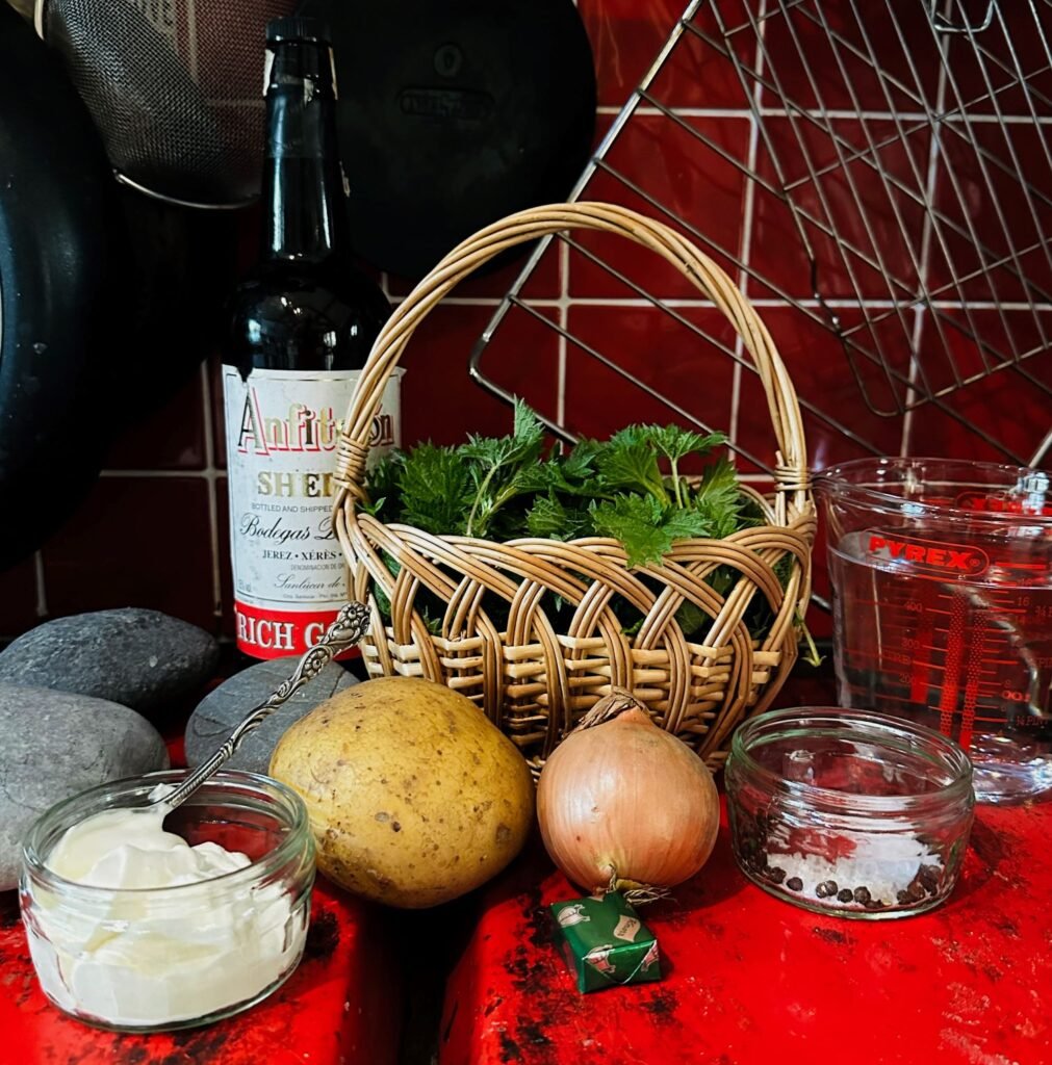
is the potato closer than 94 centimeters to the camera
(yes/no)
yes

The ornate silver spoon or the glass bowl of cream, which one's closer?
glass bowl of cream

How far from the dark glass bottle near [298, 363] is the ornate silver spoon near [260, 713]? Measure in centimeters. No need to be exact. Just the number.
17

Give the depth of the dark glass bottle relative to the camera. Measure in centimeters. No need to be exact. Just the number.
62

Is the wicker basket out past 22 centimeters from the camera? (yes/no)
yes

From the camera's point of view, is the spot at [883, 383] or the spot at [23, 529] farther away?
spot at [883, 383]

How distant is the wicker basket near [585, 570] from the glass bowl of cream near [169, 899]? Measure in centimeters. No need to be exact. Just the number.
18

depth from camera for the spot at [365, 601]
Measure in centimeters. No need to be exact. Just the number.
57

